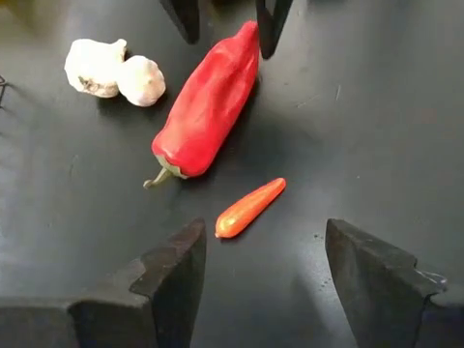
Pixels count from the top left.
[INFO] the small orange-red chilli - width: 1.5 cm
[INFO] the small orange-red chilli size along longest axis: 5.7 cm
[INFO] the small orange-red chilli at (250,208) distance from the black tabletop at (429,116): 14.0 cm
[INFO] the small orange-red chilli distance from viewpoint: 19.7 cm
